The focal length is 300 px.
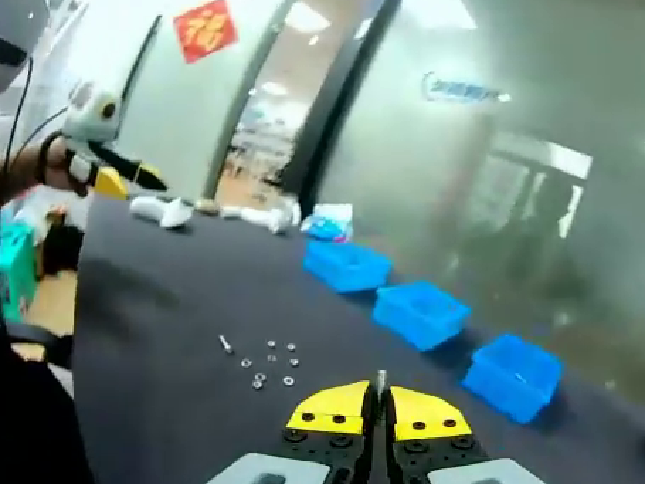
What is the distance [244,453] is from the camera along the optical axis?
175 millimetres

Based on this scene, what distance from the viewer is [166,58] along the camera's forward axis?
1331mm

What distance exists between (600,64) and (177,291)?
945 millimetres

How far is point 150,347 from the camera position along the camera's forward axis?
0.803 feet

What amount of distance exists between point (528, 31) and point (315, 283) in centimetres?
83.5

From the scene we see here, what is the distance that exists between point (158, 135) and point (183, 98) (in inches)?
10.07

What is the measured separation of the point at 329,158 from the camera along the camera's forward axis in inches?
40.85

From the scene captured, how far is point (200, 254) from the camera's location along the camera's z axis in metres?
0.49

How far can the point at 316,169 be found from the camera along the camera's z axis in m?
1.04

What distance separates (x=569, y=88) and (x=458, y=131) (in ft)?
1.04

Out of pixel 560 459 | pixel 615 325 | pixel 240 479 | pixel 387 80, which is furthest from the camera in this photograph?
pixel 387 80

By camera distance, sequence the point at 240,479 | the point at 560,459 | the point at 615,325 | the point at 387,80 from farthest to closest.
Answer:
the point at 387,80
the point at 615,325
the point at 560,459
the point at 240,479

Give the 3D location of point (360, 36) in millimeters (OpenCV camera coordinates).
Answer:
(102, -753, 912)

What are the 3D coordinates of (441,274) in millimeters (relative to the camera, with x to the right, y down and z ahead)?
(288, 81, 690)

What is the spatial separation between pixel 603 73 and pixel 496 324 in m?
0.67

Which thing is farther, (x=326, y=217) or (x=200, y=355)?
(x=326, y=217)

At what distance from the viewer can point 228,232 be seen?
654mm

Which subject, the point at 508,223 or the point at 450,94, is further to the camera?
the point at 450,94

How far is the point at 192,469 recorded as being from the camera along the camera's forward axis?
0.477 feet

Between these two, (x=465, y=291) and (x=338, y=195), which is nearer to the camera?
(x=465, y=291)

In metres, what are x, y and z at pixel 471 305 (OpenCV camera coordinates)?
(0.341, 0.151, 0.625)

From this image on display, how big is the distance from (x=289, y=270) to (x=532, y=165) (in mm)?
565

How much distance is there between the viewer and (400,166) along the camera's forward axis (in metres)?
0.81
